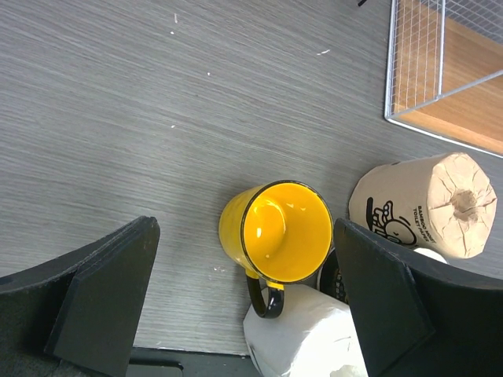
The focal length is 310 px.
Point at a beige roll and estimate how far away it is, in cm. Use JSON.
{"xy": [434, 203], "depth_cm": 28.2}
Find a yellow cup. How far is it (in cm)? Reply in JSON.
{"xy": [277, 227], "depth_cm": 33.6}
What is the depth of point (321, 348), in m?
0.231
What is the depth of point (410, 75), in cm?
42.7
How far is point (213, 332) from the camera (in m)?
0.313
